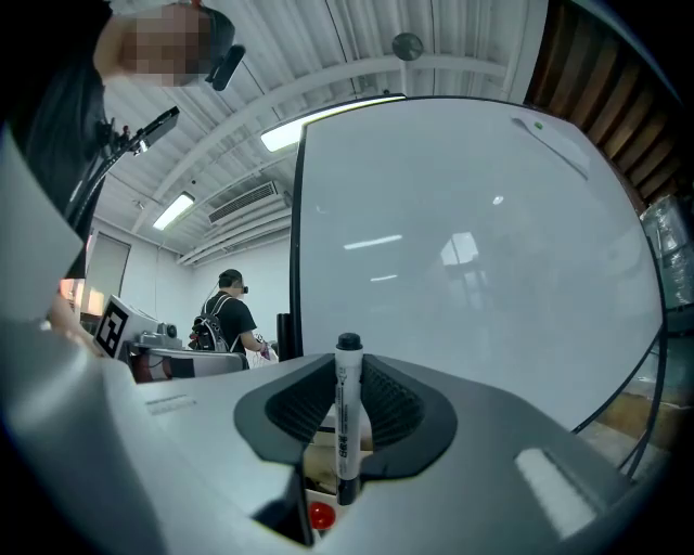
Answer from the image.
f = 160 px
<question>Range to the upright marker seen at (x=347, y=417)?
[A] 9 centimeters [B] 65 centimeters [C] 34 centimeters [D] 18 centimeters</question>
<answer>A</answer>
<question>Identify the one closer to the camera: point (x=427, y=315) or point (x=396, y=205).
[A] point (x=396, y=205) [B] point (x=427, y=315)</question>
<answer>B</answer>
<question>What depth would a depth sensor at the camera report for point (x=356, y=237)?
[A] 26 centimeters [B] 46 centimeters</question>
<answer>A</answer>
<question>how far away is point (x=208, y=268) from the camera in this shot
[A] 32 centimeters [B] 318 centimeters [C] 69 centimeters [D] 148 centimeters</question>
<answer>B</answer>
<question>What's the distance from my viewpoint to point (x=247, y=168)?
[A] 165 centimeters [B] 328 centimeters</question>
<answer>A</answer>
